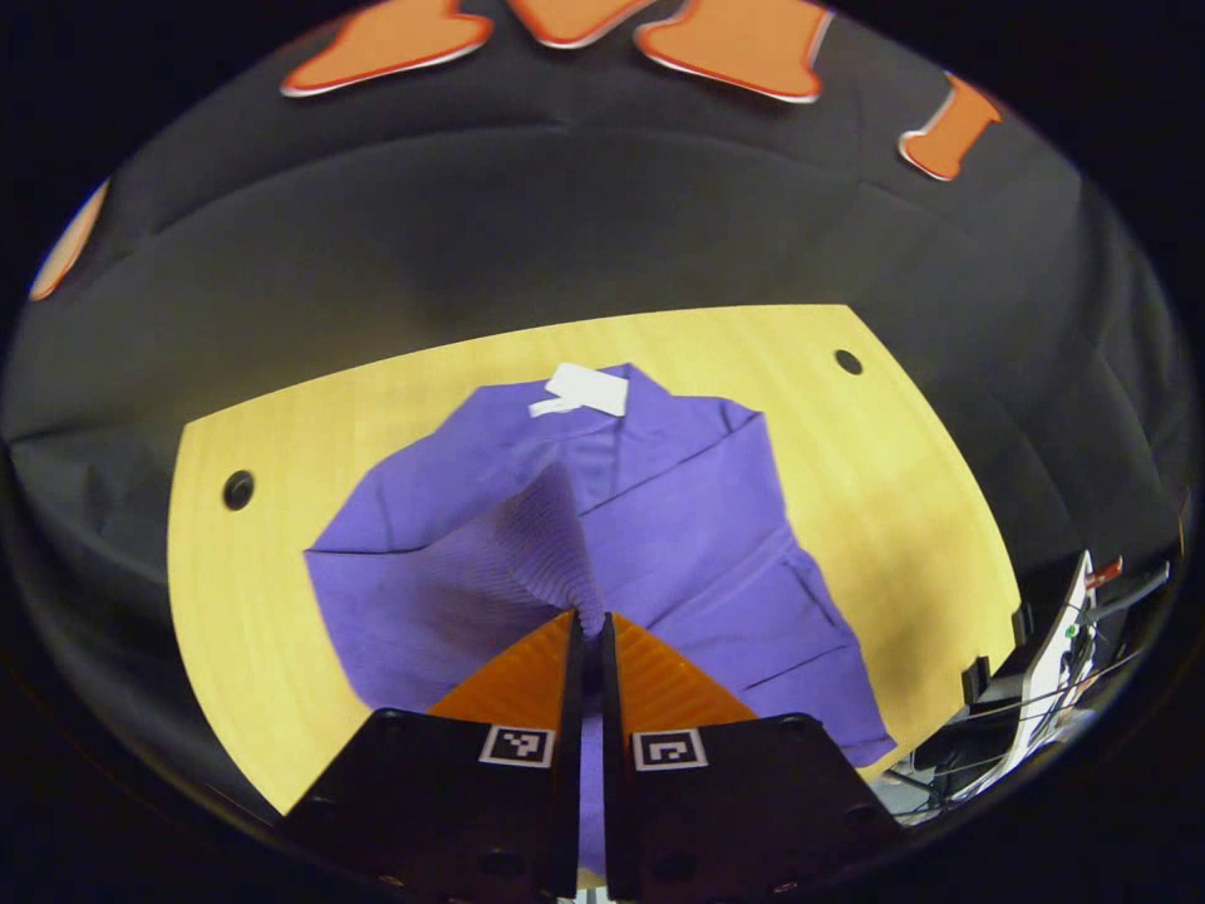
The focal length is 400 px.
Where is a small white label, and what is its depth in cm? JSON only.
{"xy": [599, 391], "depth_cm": 46.4}
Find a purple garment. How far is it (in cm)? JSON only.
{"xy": [593, 512], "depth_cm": 38.8}
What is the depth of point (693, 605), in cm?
34.3
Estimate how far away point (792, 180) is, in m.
0.282
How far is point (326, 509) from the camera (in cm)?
37.6
